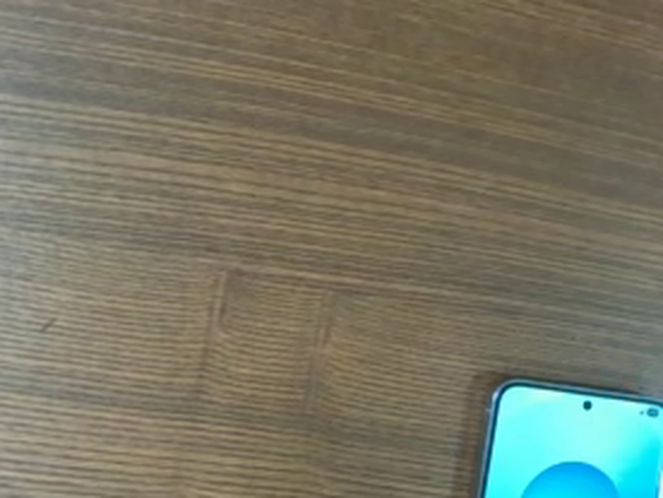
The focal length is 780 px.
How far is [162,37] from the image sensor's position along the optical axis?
0.261 metres

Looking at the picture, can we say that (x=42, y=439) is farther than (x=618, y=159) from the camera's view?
No

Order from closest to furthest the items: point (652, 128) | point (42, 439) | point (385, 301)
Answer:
point (42, 439), point (385, 301), point (652, 128)

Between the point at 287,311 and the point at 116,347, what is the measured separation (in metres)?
0.057

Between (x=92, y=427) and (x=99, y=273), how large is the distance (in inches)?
1.97

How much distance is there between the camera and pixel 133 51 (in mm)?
259

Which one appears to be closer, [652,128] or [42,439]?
[42,439]

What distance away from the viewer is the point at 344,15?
27.3 cm

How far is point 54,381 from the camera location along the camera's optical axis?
0.815 feet

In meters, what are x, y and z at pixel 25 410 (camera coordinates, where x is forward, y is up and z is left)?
(0.246, -0.052, 0.098)

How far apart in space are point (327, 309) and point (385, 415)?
0.042 meters

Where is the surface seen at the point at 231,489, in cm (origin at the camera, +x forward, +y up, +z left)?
(25.8, -8.1, 3.4)

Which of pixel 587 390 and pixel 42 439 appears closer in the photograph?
pixel 42 439

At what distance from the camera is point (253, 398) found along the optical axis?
26.1 centimetres

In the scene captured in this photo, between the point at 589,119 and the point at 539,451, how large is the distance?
12.2cm

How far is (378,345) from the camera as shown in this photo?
27.0 centimetres

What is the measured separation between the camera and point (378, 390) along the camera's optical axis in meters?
0.269

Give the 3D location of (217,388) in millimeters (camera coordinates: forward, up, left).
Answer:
(258, -47, 38)

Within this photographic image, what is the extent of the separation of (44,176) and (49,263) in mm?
28

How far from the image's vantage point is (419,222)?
27.5cm

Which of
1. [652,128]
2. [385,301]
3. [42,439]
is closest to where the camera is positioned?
[42,439]

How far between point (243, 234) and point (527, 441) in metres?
0.122

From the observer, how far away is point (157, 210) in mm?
258
